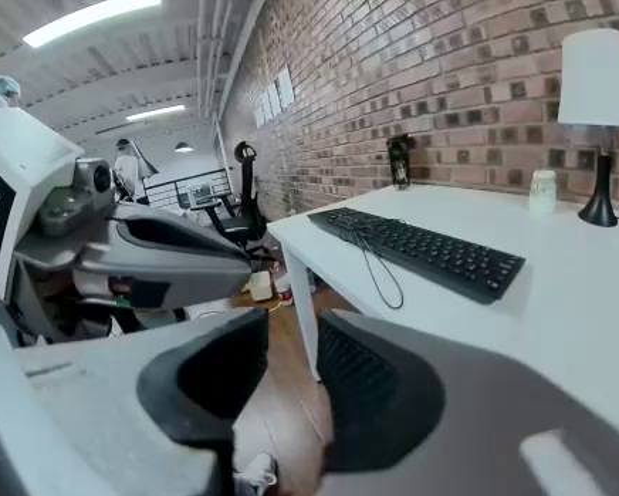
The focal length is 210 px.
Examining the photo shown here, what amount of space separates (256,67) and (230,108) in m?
1.970

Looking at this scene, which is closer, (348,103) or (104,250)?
(104,250)

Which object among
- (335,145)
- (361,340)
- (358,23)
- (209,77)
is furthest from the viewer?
(209,77)

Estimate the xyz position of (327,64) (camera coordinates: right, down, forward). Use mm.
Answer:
(117, -990, 907)

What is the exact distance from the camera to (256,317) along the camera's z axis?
10.5 cm

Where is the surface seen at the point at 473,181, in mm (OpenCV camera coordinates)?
(539, -192, 588)

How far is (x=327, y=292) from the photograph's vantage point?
1.587 m

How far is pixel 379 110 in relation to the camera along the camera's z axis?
0.785 meters

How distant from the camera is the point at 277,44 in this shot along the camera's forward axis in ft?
4.012

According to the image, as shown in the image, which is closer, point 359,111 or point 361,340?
point 361,340

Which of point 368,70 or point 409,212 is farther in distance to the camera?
point 368,70

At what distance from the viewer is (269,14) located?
3.692ft

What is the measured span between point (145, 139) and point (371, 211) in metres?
5.113

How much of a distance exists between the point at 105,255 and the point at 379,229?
15.84 inches

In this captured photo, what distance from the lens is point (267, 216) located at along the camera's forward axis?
3.171 metres

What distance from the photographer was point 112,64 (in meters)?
1.719

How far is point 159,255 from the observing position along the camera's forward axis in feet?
0.348

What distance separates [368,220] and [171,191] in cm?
479.7

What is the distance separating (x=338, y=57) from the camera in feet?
2.684

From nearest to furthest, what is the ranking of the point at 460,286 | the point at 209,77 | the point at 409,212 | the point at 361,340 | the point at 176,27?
the point at 361,340
the point at 460,286
the point at 409,212
the point at 176,27
the point at 209,77

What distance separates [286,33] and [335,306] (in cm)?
198.5

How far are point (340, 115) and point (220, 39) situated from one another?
89.08 inches

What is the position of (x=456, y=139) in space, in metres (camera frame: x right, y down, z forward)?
(0.494, -0.330, 0.576)
